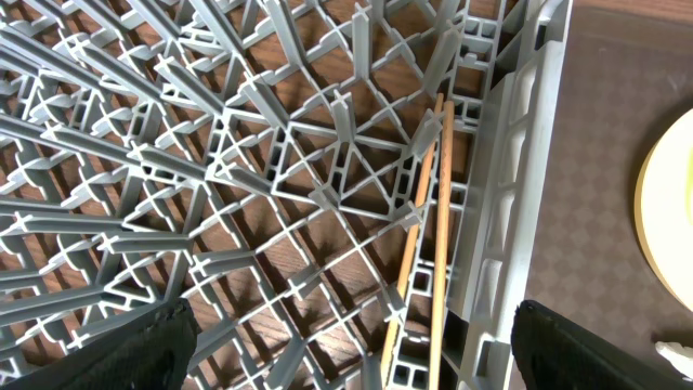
- From where this photo was taken, how far away is point (311, 347) in cm?
= 27.2
- How far does the camera sit from point (99, 94) in cm?
= 28.8
- If you stretched a string from point (614, 350) straight to point (288, 254), how long would it be in cm?
= 23.7
- is point (288, 254) closer than 54 centimetres to the camera
= yes
- Camera-to-point (343, 134) range in cm?
= 25.2
- Check whether point (177, 140) lies at a greater depth than point (614, 350).
= yes
- Depth to point (437, 233), please. Answer in cm.
= 24.8
